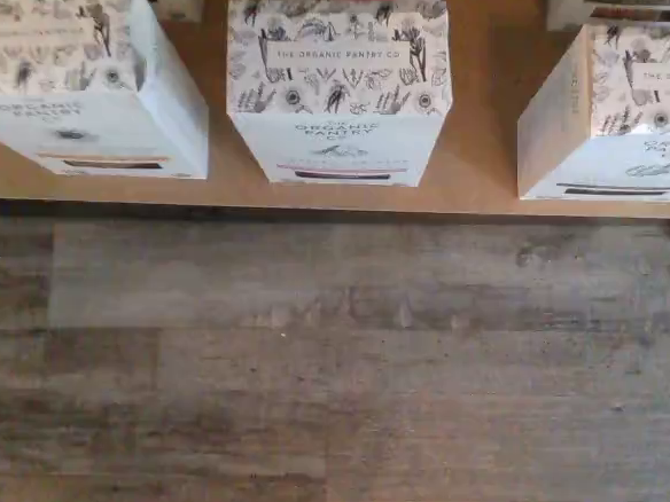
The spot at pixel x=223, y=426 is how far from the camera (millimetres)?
Roughly 594 mm.
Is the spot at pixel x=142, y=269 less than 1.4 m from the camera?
Yes.
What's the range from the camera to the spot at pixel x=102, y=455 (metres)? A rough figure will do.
Roughly 0.59 m.
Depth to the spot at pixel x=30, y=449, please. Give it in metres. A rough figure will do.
Roughly 0.60 m.
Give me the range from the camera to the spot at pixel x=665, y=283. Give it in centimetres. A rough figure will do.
Roughly 60 cm.
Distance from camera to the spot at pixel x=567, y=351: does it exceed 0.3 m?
Yes.
